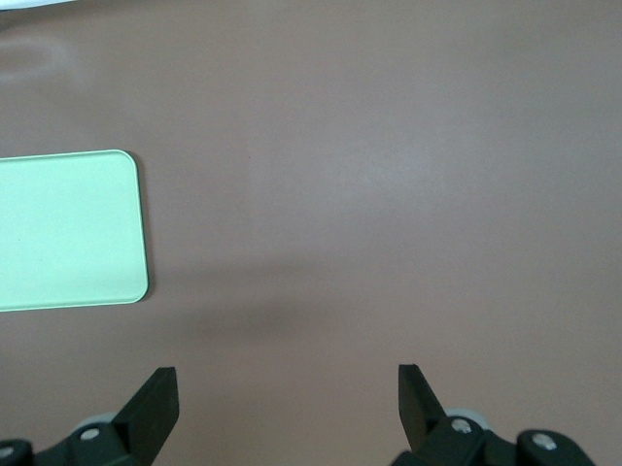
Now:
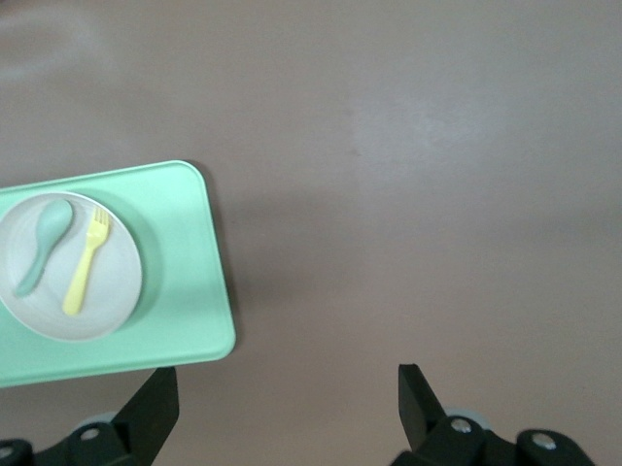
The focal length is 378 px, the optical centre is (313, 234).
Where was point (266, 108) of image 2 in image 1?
[186, 118]
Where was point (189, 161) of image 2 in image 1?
[127, 152]
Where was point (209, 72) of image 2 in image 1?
[147, 90]
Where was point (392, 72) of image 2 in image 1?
[275, 101]
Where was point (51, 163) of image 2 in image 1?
[25, 144]
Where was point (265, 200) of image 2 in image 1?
[180, 184]
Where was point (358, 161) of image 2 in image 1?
[248, 161]
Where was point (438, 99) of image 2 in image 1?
[307, 122]
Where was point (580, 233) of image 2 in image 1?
[407, 225]
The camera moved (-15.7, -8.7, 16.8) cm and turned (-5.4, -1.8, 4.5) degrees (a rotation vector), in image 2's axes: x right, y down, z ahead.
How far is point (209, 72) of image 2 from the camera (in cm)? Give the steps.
In image 1: (147, 90)
Lens distortion: small
With the camera's turn undone = (147, 90) rotated by (5.4, 1.8, -4.5) degrees = (142, 64)
Disparity in x = 142 − 209 = -67 px
Pixels from centre = 142 − 313 = -171 px
Depth = (focal length × move right − pixels from centre × move ahead) ÷ disparity = (378 × (-15.7) − (-171) × 16.8) ÷ (-67) = (-5934.6 − (-2872.8)) ÷ (-67) = -3061.8 ÷ (-67) = 45.7 cm
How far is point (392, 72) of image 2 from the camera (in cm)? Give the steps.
In image 1: (275, 101)
Lens distortion: small
With the camera's turn undone = (275, 101) rotated by (5.4, 1.8, -4.5) degrees = (274, 63)
Disparity in x = 274 − 392 = -118 px
Pixels from centre = 274 − 313 = -39 px
Depth = (focal length × move right − pixels from centre × move ahead) ÷ disparity = (378 × (-15.7) − (-39) × 16.8) ÷ (-118) = (-5934.6 − (-655.2)) ÷ (-118) = -5279.4 ÷ (-118) = 44.7 cm
